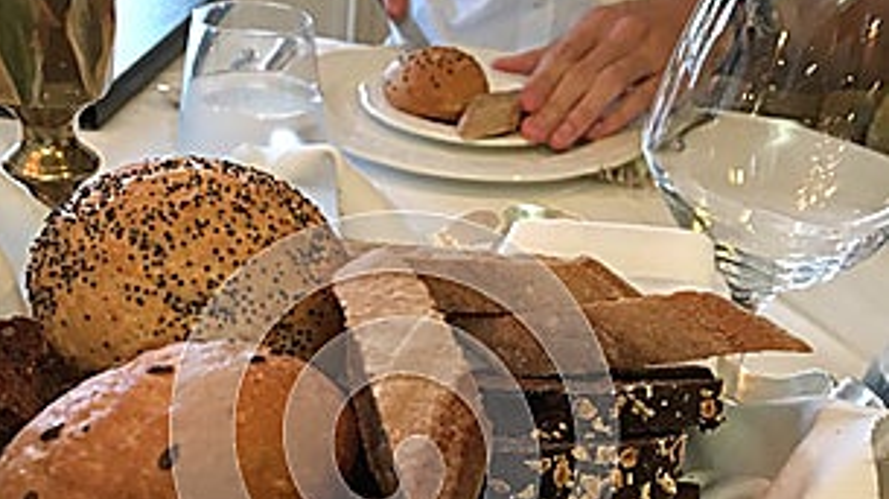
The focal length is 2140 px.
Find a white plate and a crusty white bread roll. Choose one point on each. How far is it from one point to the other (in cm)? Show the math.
White plate: pixel (441, 156), depth ≈ 108.3 cm
Crusty white bread roll: pixel (147, 485), depth ≈ 55.3 cm
Difference in the image plane ≈ 17.4 cm
Depth difference = 108.3 - 55.3 = 53.0 cm
Straight-line distance = √(difference in the image plane² + depth difference²) = √(17.4² + 53.0²) = 55.8 cm
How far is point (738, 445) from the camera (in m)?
0.65
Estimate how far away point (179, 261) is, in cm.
66.7
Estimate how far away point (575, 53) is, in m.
1.17
